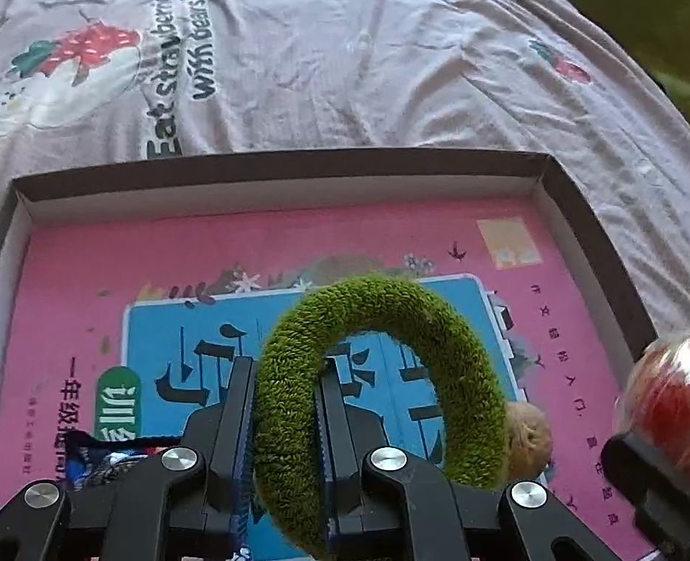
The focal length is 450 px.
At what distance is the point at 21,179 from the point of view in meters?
0.177

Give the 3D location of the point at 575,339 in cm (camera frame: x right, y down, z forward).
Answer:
(11.6, 3.0, 20.6)

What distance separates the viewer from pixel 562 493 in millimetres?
162

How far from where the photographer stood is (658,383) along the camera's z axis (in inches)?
4.53

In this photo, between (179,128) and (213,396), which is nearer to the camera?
(213,396)

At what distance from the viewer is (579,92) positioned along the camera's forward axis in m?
0.346

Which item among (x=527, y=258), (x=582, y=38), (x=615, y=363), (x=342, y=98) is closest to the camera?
(x=615, y=363)

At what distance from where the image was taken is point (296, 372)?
0.356ft

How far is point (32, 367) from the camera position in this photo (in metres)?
0.157

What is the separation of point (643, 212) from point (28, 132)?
426 millimetres

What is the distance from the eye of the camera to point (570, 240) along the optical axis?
23.1cm

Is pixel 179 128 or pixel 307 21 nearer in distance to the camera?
pixel 179 128

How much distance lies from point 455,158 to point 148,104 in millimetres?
194

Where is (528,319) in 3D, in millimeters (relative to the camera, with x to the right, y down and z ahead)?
(90, 20, 209)

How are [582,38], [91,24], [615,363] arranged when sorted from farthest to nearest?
1. [582,38]
2. [91,24]
3. [615,363]

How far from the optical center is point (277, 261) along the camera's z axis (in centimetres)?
20.7

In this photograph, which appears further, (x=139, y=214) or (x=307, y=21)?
(x=307, y=21)

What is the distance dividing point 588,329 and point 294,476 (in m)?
0.178

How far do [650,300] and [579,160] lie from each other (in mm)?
119

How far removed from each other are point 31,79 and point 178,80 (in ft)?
0.412

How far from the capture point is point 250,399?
0.100m

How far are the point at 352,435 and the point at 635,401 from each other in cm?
9.8

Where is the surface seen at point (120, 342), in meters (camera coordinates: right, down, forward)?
(-0.093, 0.027, 0.172)
